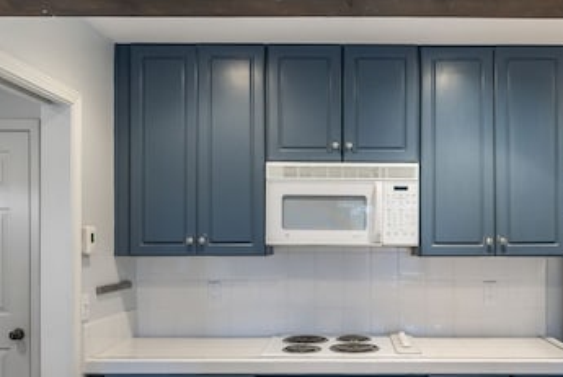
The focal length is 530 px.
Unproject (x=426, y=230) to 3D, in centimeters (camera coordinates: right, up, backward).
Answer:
(73, -21, -254)

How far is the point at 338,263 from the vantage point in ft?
9.39

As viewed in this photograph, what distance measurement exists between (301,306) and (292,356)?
57cm

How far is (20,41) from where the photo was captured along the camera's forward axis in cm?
208

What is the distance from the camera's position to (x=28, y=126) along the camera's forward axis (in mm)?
2984

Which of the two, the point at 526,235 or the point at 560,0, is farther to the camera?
the point at 526,235

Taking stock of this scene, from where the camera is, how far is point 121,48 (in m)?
2.84

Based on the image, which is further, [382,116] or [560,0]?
[382,116]

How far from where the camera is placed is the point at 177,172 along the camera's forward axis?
2753 millimetres

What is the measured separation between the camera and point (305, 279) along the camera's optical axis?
113 inches

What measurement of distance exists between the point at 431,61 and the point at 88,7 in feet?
7.02

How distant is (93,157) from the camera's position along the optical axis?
2.61m

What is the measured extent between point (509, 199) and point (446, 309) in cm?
69

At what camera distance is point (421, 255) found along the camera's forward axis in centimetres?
254

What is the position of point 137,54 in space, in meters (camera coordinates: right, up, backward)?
(-0.69, 0.65, -2.83)

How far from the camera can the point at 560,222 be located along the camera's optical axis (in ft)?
8.15

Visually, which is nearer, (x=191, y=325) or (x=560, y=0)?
(x=560, y=0)

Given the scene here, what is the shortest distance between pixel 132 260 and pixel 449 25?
2022 millimetres

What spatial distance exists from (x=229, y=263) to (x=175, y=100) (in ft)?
2.94

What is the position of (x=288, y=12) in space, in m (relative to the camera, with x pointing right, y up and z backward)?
(0.01, 0.25, -0.78)

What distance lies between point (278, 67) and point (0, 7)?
1.99m
